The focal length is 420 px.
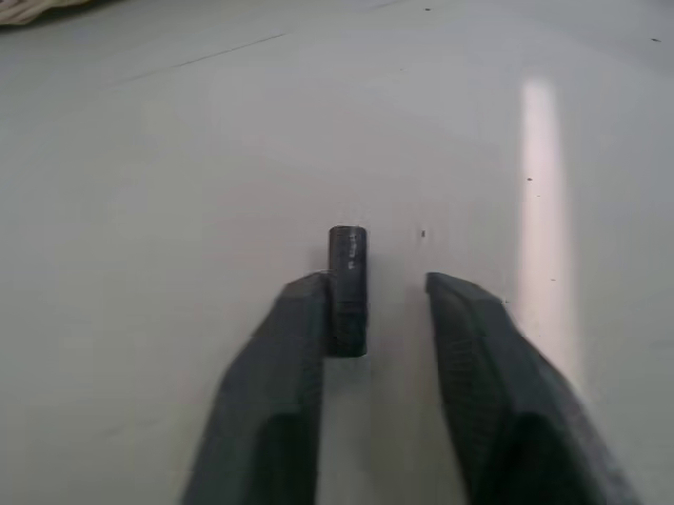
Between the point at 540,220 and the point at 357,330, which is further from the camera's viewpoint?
the point at 540,220

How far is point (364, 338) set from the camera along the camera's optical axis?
92mm

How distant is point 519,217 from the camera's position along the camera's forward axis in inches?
4.71

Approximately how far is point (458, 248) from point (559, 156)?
0.06 metres

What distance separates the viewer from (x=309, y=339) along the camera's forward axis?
70mm

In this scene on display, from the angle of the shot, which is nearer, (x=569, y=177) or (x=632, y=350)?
(x=632, y=350)

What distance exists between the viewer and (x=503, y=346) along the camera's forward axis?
68mm

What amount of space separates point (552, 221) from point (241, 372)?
0.317 feet

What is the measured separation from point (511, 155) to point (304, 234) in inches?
2.91

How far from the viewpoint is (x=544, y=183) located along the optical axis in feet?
0.42

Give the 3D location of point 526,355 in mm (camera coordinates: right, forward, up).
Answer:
(31, 67, -16)

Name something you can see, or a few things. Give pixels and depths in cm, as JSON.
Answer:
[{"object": "cap", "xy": [348, 290], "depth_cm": 9.1}]

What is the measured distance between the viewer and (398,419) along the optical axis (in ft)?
0.28

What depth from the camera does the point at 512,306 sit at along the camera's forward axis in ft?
0.33

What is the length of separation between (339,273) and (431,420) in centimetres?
3.6

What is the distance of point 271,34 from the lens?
215 mm

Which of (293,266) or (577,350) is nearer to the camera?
(577,350)

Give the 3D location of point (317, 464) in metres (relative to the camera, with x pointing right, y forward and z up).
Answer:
(-0.003, 0.070, -0.035)
